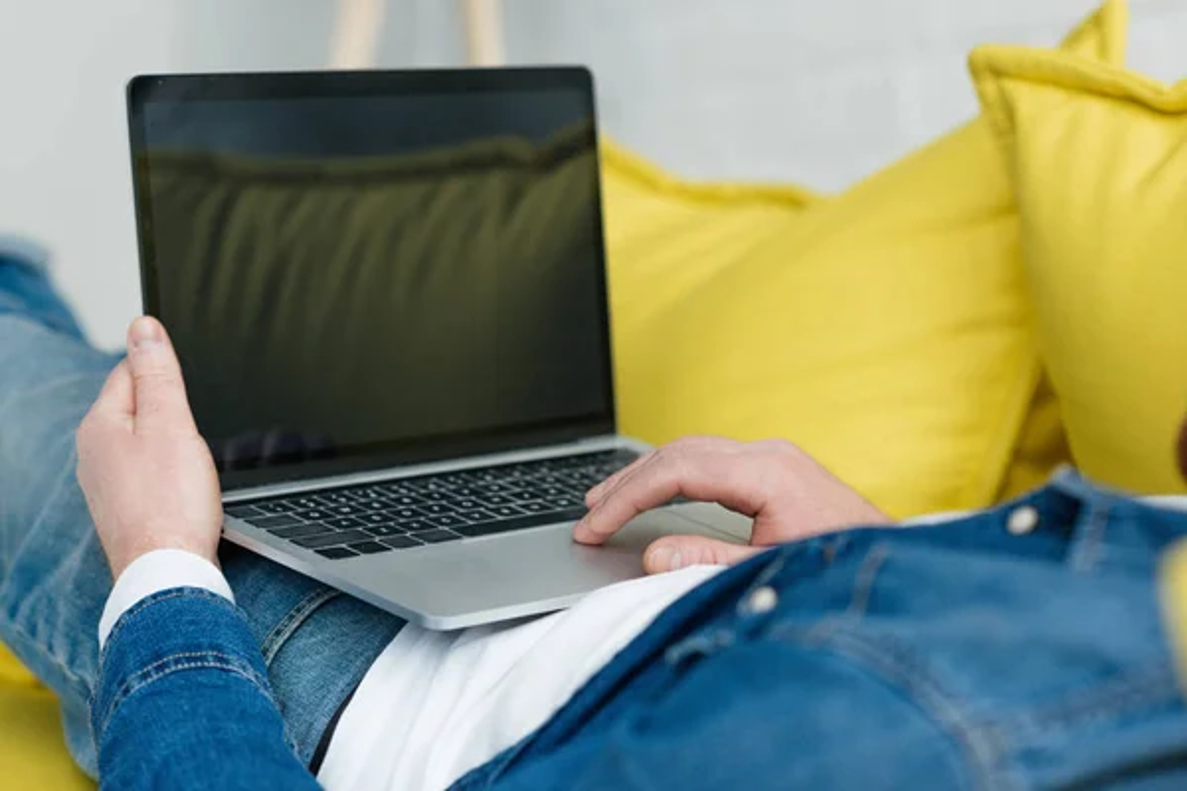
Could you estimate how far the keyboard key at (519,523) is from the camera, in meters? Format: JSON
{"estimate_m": 1.33}

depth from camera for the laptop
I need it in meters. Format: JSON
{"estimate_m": 1.45}

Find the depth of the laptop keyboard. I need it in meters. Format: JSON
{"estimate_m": 1.36}

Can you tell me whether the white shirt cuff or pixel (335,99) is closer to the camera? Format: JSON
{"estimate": "white shirt cuff"}

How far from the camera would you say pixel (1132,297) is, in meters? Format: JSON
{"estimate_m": 1.29}

